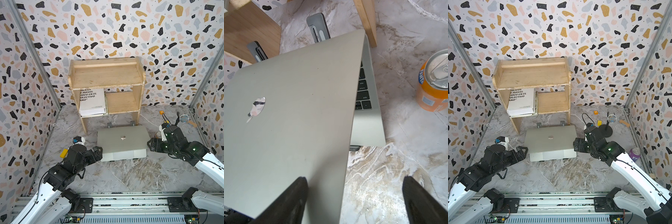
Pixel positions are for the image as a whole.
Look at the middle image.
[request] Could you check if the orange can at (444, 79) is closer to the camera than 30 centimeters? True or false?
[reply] true
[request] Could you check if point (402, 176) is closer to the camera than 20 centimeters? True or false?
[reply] false
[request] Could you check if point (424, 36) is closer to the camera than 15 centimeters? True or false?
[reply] false
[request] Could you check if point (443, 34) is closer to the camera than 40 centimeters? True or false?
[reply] true
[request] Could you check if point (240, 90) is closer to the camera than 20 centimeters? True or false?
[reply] false
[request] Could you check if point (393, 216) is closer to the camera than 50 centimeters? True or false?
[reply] true
